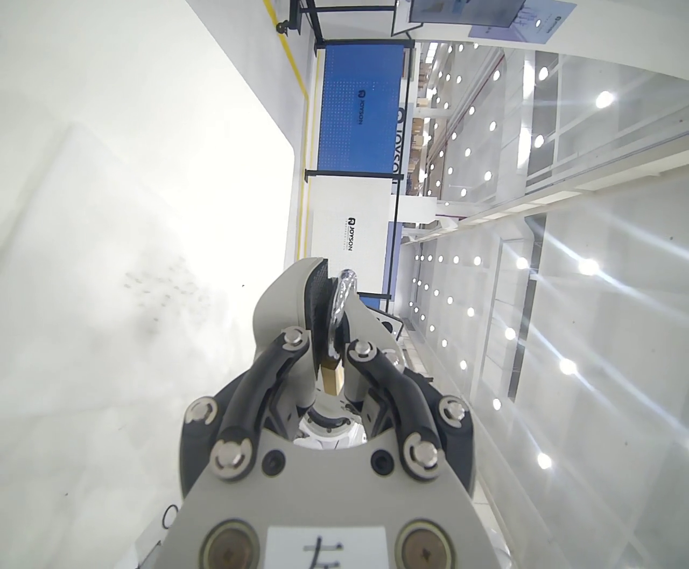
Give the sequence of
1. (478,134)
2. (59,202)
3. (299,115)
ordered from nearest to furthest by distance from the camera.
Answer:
(59,202)
(299,115)
(478,134)

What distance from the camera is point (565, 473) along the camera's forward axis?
3.693m

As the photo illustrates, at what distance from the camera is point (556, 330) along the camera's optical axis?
4.063 metres

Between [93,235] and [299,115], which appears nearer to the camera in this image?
[93,235]

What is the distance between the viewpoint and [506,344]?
16.474 ft

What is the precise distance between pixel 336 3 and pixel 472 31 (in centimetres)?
137.8

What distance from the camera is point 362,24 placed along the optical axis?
8.257ft

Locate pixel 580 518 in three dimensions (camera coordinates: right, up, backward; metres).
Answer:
(3.690, -3.522, -3.357)

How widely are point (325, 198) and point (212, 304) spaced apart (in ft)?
9.605

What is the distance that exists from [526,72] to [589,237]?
3.035m

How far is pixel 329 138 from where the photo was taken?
9.743 ft

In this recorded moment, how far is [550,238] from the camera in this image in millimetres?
4221

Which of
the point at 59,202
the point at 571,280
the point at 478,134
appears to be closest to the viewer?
the point at 59,202

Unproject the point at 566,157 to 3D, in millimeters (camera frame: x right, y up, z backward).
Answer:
(3596, 1976, -3754)

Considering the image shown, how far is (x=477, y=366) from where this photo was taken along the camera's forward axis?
18.543 feet

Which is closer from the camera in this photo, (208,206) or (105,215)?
(105,215)

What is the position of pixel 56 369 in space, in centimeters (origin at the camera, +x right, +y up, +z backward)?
(-20.5, -6.2, -17.4)

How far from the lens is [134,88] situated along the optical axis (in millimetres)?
206

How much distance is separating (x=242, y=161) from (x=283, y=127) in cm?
220.3

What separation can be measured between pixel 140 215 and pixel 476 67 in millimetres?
7019

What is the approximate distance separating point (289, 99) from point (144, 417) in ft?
8.887

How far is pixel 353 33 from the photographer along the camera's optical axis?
8.726 ft

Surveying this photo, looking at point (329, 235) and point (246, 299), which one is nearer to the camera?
point (246, 299)
